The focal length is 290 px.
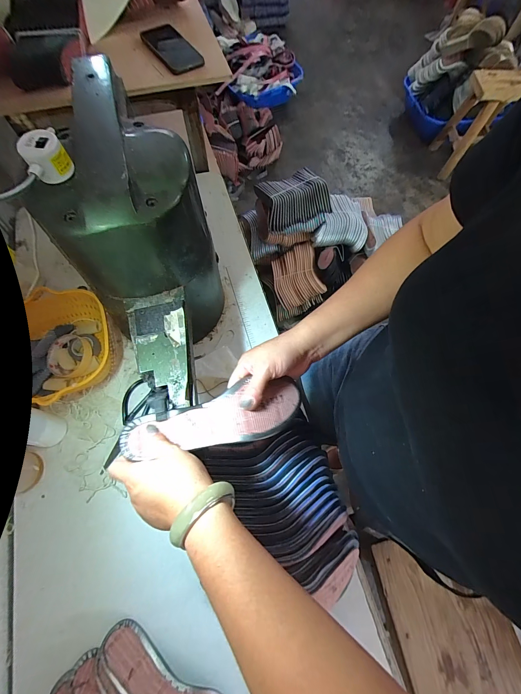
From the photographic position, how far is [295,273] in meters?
1.229

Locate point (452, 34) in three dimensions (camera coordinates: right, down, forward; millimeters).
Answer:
(1056, -1719, 1602)

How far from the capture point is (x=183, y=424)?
0.360 m

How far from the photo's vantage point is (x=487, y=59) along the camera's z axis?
5.107 ft

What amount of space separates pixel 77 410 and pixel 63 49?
69.2 cm

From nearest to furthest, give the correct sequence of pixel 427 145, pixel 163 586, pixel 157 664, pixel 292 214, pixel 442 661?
pixel 157 664
pixel 163 586
pixel 442 661
pixel 292 214
pixel 427 145

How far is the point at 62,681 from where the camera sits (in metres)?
0.403

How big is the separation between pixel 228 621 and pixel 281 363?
9.39 inches

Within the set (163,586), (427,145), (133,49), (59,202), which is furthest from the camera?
(427,145)

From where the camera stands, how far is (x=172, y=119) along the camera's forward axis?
683 millimetres

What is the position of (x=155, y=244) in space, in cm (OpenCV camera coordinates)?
(-13.1, -12.8, 36.2)

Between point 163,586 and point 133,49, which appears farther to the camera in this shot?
point 133,49

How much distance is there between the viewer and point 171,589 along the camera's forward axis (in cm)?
46.0

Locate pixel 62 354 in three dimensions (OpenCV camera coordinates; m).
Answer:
(-0.387, 0.014, 0.568)

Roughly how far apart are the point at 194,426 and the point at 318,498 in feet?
0.772

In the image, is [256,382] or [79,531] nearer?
[256,382]

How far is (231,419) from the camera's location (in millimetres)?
354

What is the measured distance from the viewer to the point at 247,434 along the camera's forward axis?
1.142 feet

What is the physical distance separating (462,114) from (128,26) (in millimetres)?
1859

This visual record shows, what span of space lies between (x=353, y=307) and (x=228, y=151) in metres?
1.735

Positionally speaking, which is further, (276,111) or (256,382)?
(276,111)

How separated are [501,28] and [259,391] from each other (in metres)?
2.481

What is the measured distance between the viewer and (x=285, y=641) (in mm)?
190
